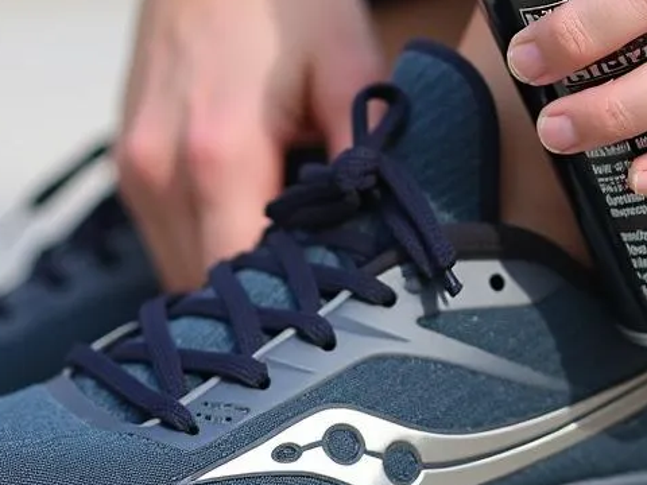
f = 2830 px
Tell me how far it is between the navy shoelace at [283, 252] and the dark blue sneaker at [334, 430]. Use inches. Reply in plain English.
It's about 2.3 in.

